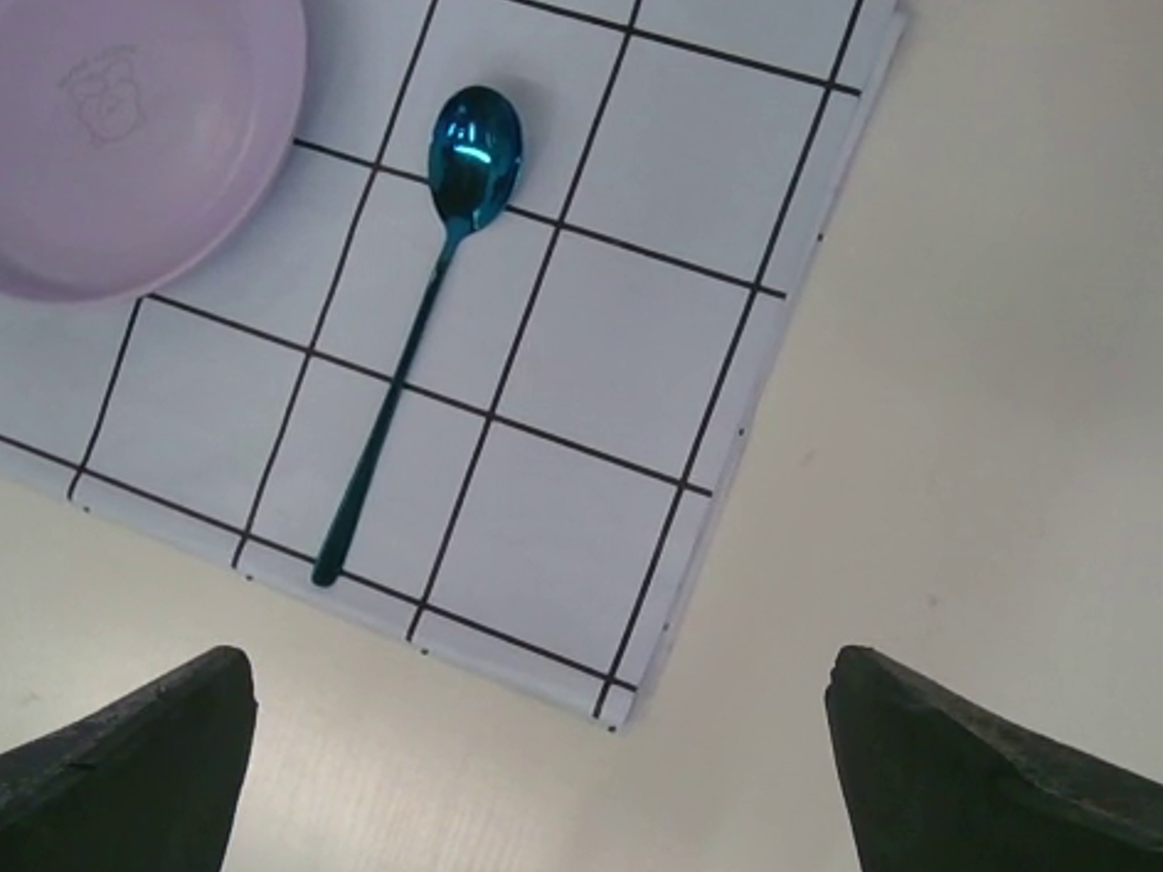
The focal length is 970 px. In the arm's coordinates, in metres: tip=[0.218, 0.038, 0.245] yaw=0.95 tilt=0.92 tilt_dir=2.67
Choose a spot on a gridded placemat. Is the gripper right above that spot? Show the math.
Gridded placemat: at (693, 99)
Where the gripper would land: (652, 603)
Error right in the picture ≈ 0.017 m
Error up in the picture ≈ 0.200 m
Picture right, in the arm's axes = (cos(yaw), sin(yaw)) = (cos(0.95), sin(0.95)) = (0.582, 0.813)
Picture up, in the arm's axes = (-sin(yaw), cos(yaw)) = (-0.813, 0.582)
Move = error right × picture right + error up × picture up = 0.017 × (0.582, 0.813) + 0.200 × (-0.813, 0.582) = (-0.153, 0.130) m
New position = tip + move = (0.218, 0.038) + (-0.153, 0.130) = (0.065, 0.168) m
Distance to move = √((-0.153)² + 0.130²) = 0.201 m
Lined up (within 0.02 m)? 0.201 ≥ 0.02, so no
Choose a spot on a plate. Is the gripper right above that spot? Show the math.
Plate: at (85, 124)
Where the gripper would land: (652, 603)
Error right in the picture ≈ -0.247 m
Error up in the picture ≈ 0.208 m
Picture right, in the arm's axes = (cos(yaw), sin(yaw)) = (cos(0.95), sin(0.95)) = (0.582, 0.813)
Picture up, in the arm's axes = (-sin(yaw), cos(yaw)) = (-0.813, 0.582)
Move = error right × picture right + error up × picture up = -0.247 × (0.582, 0.813) + 0.208 × (-0.813, 0.582) = (-0.313, -0.080) m
New position = tip + move = (0.218, 0.038) + (-0.313, -0.080) = (-0.095, -0.042) m
Distance to move = √((-0.313)² + (-0.080)²) = 0.323 m
Lined up (within 0.02 m)? 0.323 ≥ 0.02, so no
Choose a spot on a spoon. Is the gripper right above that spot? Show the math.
Spoon: at (474, 151)
Where the gripper would land: (652, 603)
Error right in the picture ≈ -0.066 m
Error up in the picture ≈ 0.173 m
Picture right, in the arm's axes = (cos(yaw), sin(yaw)) = (cos(0.95), sin(0.95)) = (0.582, 0.813)
Picture up, in the arm's axes = (-sin(yaw), cos(yaw)) = (-0.813, 0.582)
Move = error right × picture right + error up × picture up = -0.066 × (0.582, 0.813) + 0.173 × (-0.813, 0.582) = (-0.179, 0.047) m
New position = tip + move = (0.218, 0.038) + (-0.179, 0.047) = (0.039, 0.085) m
Distance to move = √((-0.179)² + 0.047²) = 0.185 m
Lined up (within 0.02 m)? 0.185 ≥ 0.02, so no
